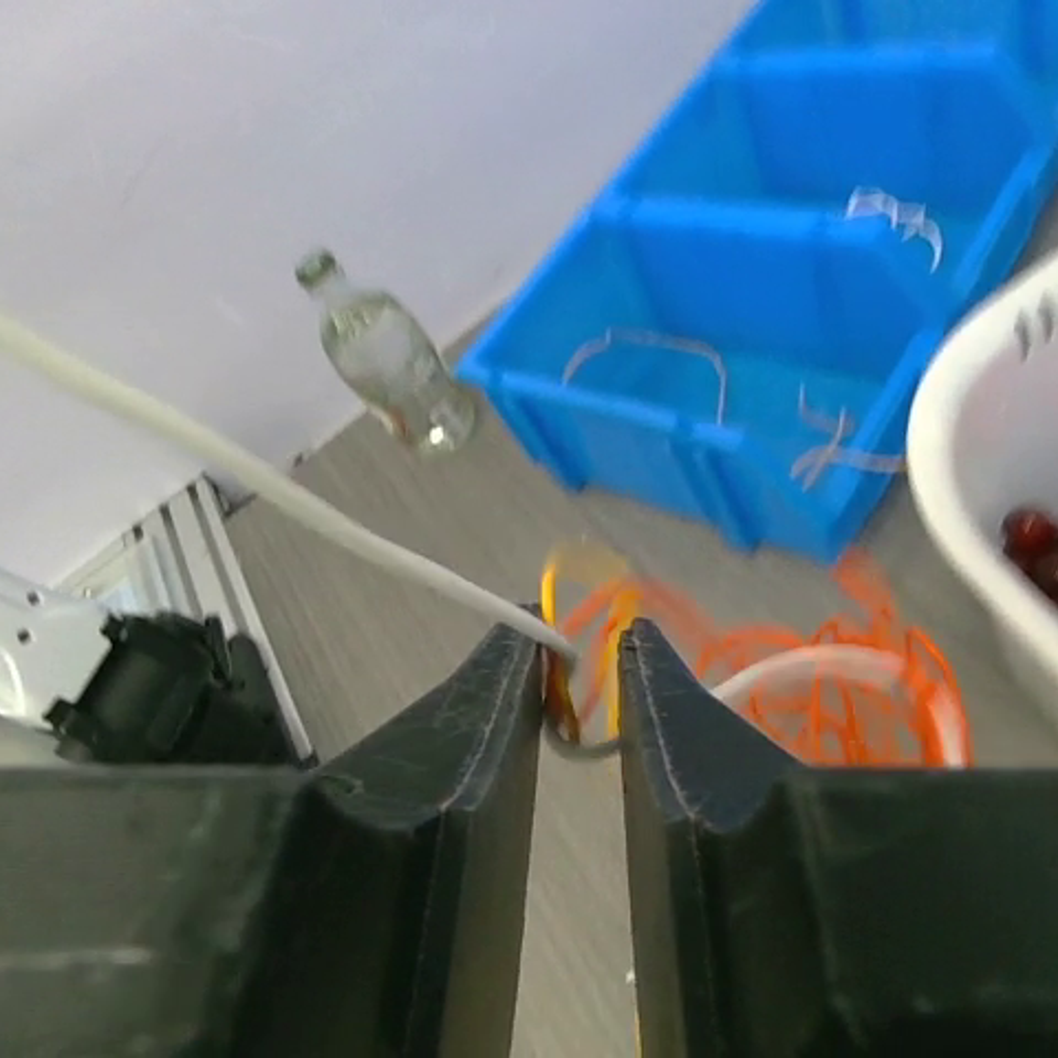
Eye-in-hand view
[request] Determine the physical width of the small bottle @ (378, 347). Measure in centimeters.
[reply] 6.3 centimeters.
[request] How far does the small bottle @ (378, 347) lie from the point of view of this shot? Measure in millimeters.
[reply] 573 millimeters.
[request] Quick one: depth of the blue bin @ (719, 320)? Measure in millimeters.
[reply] 566 millimeters.
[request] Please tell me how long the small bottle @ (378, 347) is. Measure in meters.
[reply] 0.170 meters.
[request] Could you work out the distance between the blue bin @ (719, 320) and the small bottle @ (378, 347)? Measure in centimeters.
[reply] 22.7 centimeters.
